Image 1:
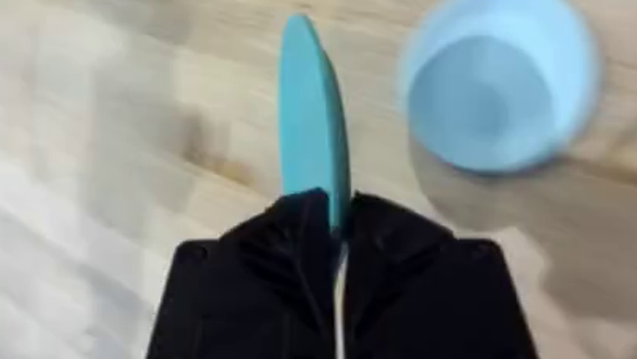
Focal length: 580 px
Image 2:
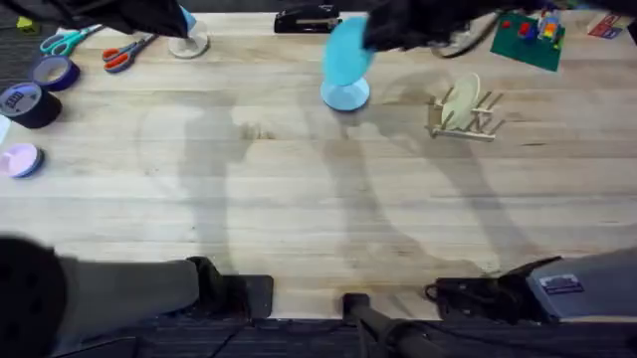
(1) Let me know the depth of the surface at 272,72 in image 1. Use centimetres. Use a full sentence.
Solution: The surface at 272,72 in image 1 appears at a camera distance of 44.2 centimetres.
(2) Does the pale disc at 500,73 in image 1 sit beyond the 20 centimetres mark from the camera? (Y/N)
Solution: Y
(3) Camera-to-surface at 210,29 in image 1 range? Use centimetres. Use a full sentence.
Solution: From where the picture was taken, the surface at 210,29 in image 1 is about 47.4 centimetres away.
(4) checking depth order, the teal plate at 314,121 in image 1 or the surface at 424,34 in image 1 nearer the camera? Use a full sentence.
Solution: Between the teal plate at 314,121 in image 1 and the surface at 424,34 in image 1, the one closer to the camera is the teal plate at 314,121 in image 1.
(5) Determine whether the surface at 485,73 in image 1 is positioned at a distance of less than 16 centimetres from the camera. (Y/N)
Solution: N
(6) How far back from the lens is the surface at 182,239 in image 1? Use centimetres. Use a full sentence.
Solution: The surface at 182,239 in image 1 lies at roughly 50.5 centimetres from the camera.
